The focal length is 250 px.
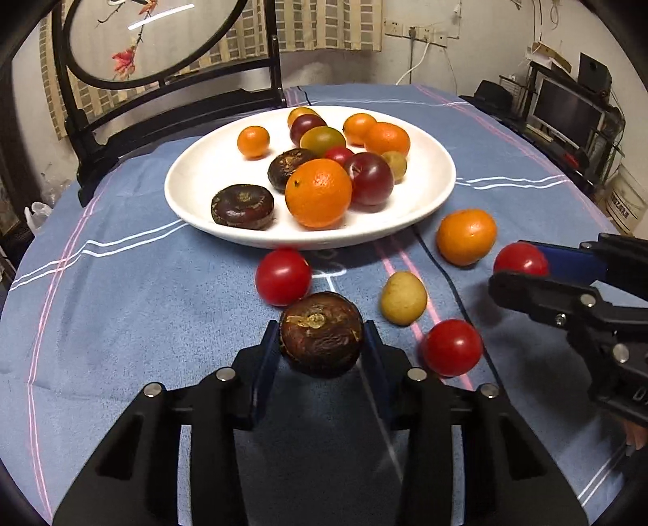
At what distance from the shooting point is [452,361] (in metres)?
0.095

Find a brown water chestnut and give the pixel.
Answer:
[321, 339]

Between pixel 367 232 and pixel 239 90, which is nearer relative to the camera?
pixel 367 232

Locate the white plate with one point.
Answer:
(429, 202)

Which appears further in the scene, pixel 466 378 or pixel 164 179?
pixel 164 179

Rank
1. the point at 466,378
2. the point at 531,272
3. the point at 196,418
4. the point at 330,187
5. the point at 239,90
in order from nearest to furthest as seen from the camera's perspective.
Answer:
the point at 196,418
the point at 531,272
the point at 466,378
the point at 330,187
the point at 239,90

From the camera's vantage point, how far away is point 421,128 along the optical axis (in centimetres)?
30.7

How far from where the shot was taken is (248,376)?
0.079m

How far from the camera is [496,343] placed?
11.4 centimetres

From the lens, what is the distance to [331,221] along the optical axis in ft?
0.488

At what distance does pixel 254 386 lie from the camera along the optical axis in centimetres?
7.5

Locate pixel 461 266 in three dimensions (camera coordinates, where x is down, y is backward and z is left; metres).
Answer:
(0.000, -0.148, -0.094)

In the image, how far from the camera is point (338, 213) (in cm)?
14.6

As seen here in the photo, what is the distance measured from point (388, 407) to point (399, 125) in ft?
0.908

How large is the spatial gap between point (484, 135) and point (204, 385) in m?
0.471

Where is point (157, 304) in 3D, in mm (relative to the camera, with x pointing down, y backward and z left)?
(25, -135, 105)

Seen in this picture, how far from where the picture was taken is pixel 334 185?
0.139 metres

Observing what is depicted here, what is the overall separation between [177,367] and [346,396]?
0.091 m
